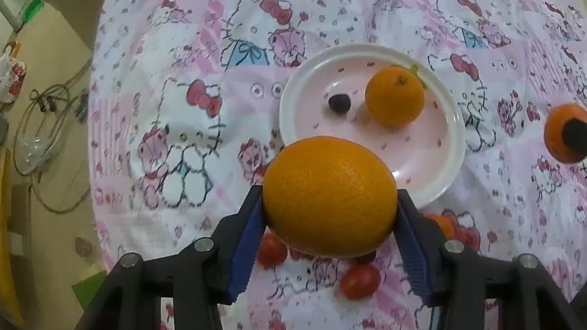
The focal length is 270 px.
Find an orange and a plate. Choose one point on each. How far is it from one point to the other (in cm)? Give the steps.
Orange: at (330, 193), depth ≈ 9.4 cm
Plate: at (424, 153), depth ≈ 27.7 cm
Offset across the image ≈ 10.4 cm
Depth offset = 27.7 − 9.4 = 18.3 cm
Straight-line distance = √(offset across the image² + depth offset²) = √(10.4² + 18.3²) = 21.0 cm
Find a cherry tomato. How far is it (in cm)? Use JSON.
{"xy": [359, 283], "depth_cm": 20.0}
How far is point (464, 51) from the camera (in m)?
0.33
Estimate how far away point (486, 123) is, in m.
0.29
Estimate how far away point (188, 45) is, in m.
0.28
